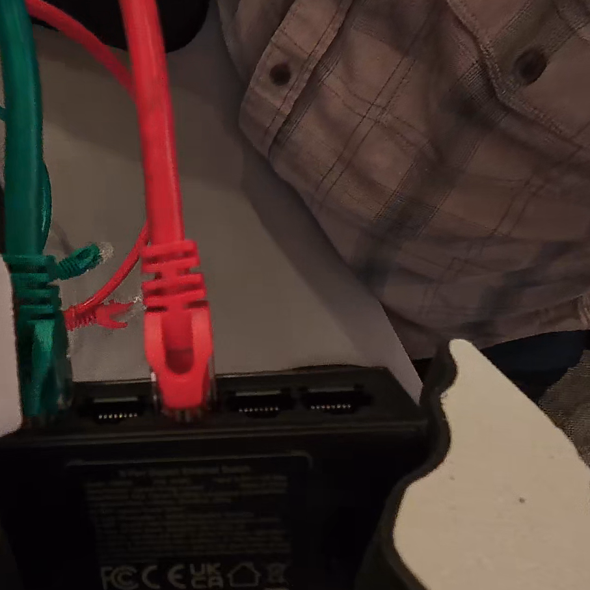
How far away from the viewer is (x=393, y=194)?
1.128ft

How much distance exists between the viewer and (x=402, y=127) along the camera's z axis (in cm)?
32.3

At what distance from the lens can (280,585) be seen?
0.096 metres

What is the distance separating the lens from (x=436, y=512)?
3.06 inches

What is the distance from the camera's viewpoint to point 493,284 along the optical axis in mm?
410

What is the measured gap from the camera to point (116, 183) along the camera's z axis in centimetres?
36.6

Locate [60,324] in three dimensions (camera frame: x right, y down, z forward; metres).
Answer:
(-0.043, 0.006, 0.088)

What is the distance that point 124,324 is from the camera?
0.350 m

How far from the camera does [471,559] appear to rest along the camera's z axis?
0.233ft

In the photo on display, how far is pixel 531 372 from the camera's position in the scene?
1.748 feet
